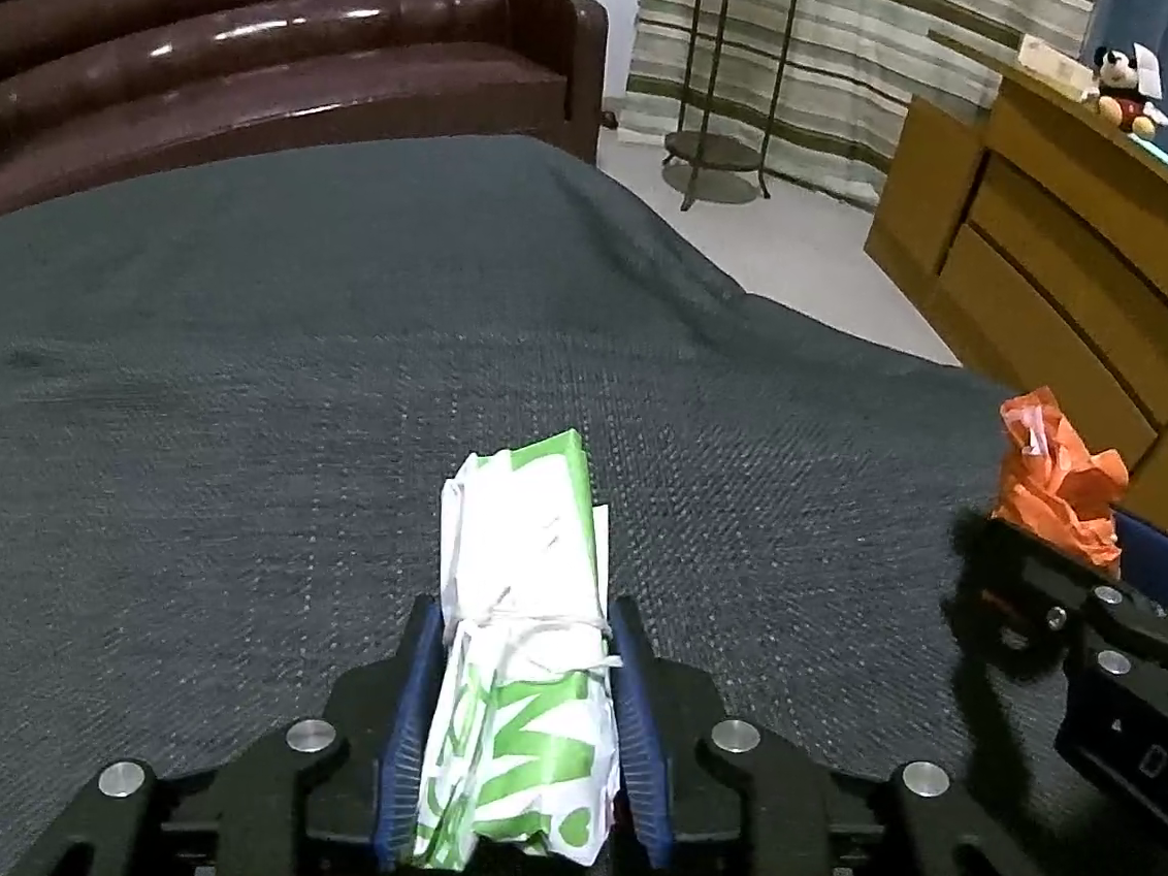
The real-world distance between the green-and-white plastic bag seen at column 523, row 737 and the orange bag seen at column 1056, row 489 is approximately 5.4 inches.
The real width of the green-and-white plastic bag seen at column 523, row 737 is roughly 1.0 inches.
